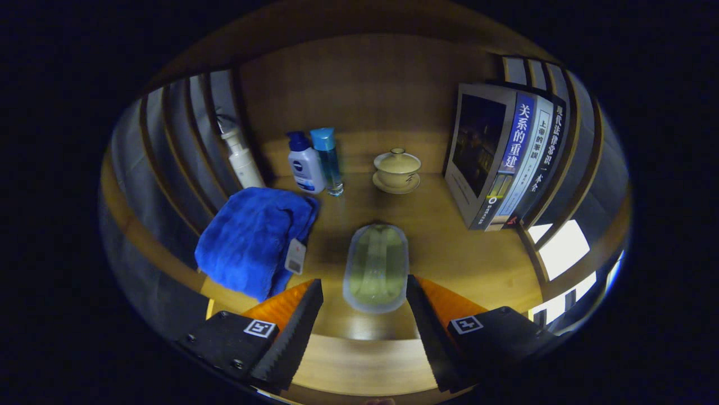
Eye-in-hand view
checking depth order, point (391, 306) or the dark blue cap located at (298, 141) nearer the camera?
point (391, 306)

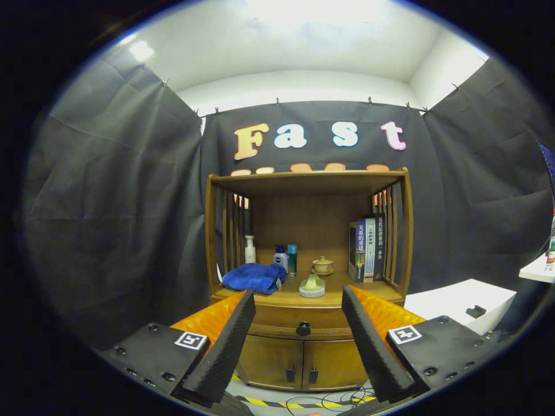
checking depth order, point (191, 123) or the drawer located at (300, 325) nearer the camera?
the drawer located at (300, 325)

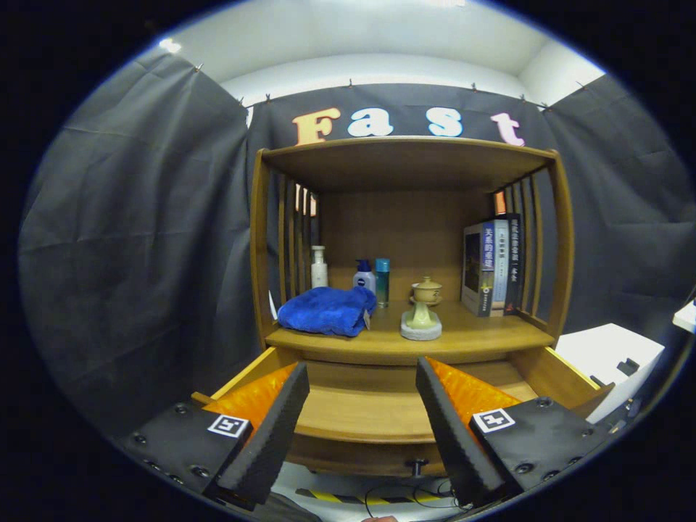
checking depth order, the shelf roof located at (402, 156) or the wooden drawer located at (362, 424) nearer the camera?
the wooden drawer

